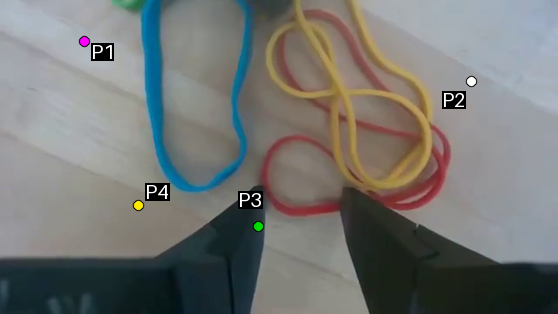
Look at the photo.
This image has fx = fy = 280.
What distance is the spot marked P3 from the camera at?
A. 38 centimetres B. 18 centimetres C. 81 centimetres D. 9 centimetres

D

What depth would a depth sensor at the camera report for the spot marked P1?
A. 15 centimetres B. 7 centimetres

B

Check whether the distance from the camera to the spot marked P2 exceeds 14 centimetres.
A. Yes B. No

B

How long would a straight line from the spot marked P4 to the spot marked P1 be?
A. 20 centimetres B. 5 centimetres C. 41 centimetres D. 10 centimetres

B

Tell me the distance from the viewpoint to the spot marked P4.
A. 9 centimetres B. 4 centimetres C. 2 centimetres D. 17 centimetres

A

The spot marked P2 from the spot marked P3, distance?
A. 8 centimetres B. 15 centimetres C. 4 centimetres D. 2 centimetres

A

